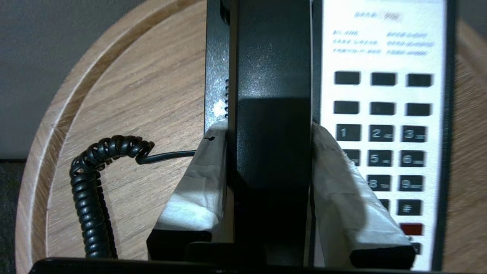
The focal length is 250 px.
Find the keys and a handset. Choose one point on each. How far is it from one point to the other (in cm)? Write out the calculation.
Keys: at (380, 133), depth ≈ 14.5 cm
Handset: at (272, 68), depth ≈ 11.9 cm
Offset across the image ≈ 7.4 cm
Depth offset = 14.5 - 11.9 = 2.6 cm
Straight-line distance = √(offset across the image² + depth offset²) = √(7.4² + 2.6²) = 7.8 cm
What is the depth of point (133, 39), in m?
0.19
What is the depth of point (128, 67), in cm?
19.0
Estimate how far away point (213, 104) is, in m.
0.16
